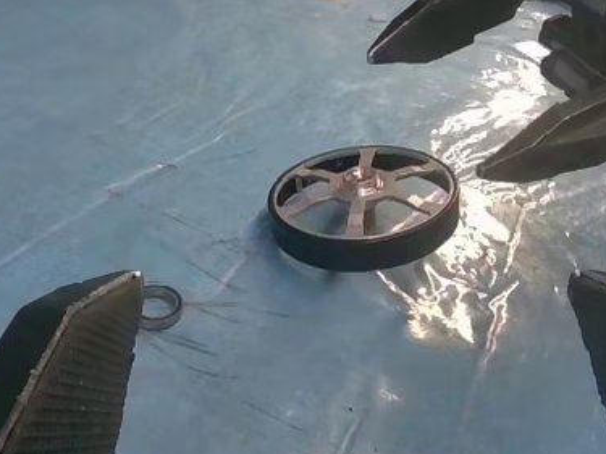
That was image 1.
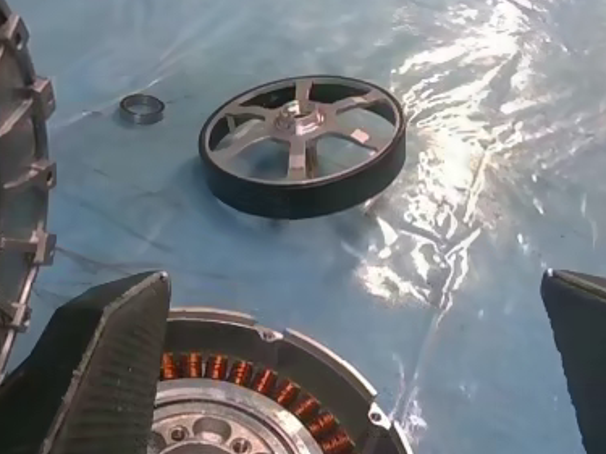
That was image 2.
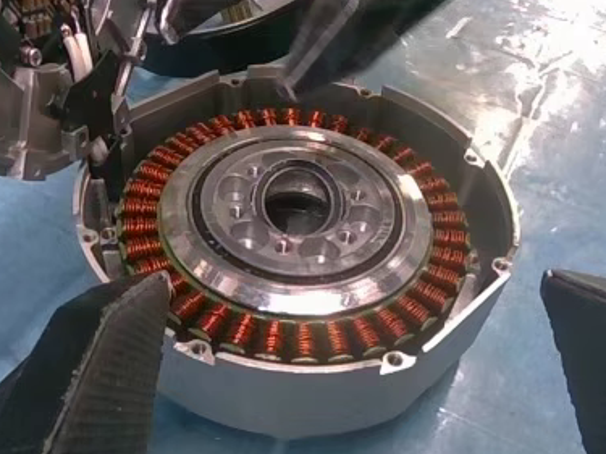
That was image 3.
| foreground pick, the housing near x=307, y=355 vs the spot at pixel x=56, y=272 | housing near x=307, y=355 |
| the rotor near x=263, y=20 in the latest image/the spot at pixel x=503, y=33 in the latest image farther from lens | spot at pixel x=503, y=33 in the latest image |
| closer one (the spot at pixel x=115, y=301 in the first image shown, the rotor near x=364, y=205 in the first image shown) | spot at pixel x=115, y=301 in the first image shown |
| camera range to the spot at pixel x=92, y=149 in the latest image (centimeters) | 12.7 |
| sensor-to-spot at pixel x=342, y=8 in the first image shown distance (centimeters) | 56.3 |
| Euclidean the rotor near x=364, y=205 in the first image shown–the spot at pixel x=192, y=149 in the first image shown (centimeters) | 10.5 |
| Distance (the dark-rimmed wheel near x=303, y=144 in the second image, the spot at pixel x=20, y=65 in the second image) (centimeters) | 14.8 |
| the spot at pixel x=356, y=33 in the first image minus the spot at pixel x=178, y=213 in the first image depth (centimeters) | 23.1 |
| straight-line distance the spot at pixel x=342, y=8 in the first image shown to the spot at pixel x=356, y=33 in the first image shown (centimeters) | 6.0 |
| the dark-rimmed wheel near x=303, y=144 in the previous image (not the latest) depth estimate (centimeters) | 25.5 |
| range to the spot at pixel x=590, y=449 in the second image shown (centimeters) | 8.8 |
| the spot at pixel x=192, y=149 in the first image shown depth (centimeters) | 33.2 |
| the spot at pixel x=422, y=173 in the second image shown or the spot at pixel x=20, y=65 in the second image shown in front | spot at pixel x=20, y=65 in the second image shown |
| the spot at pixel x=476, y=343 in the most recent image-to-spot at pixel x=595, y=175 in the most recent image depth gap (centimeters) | 4.8 |
